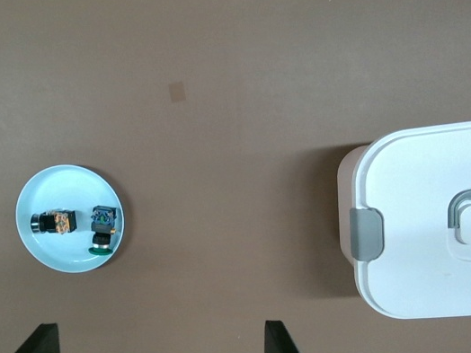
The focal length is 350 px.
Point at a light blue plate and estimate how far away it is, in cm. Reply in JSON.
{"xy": [64, 186], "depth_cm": 58.5}
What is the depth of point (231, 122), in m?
0.555
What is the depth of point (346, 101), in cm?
53.8
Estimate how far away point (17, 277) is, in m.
0.624
